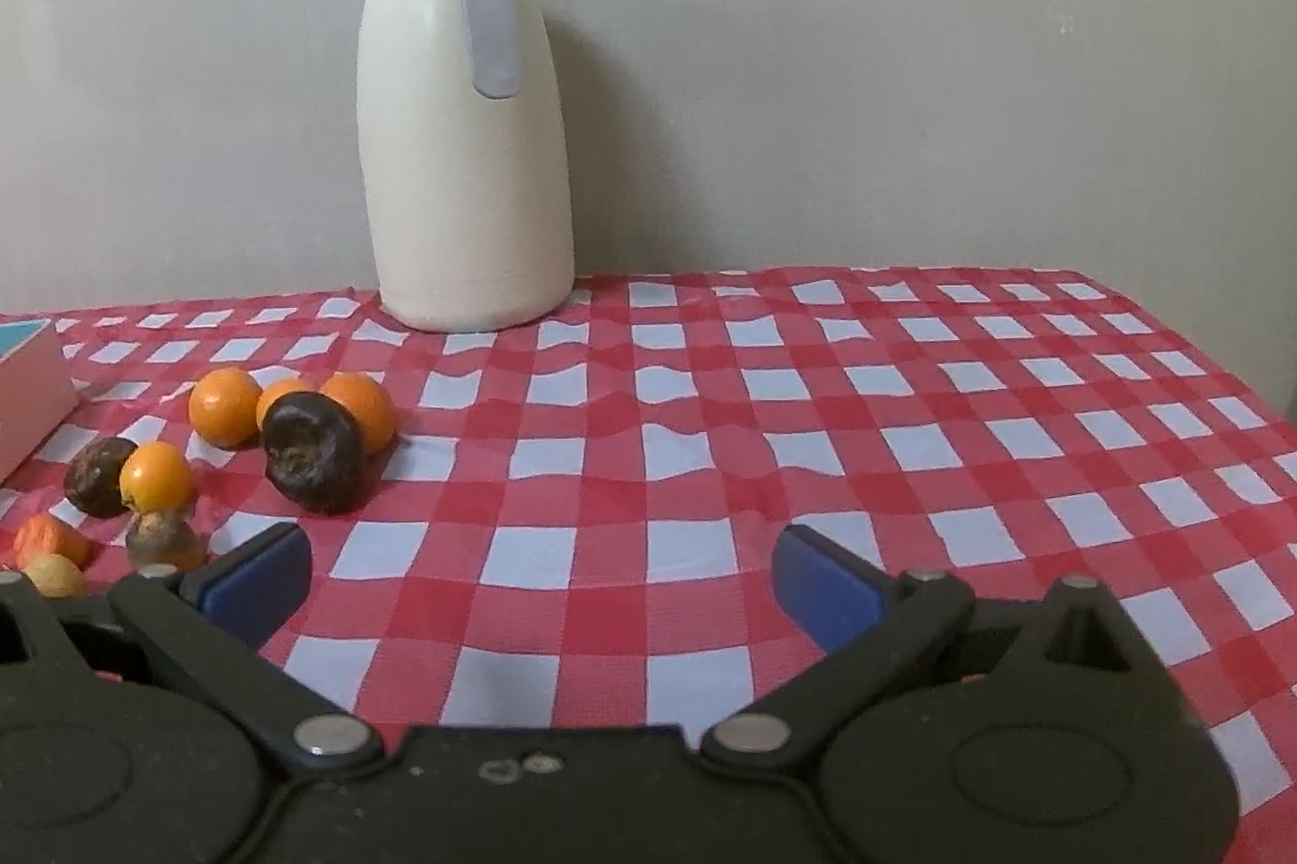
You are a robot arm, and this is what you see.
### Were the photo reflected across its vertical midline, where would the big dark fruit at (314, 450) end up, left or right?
Right.

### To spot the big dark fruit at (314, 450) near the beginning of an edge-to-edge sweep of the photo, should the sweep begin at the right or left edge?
Left.

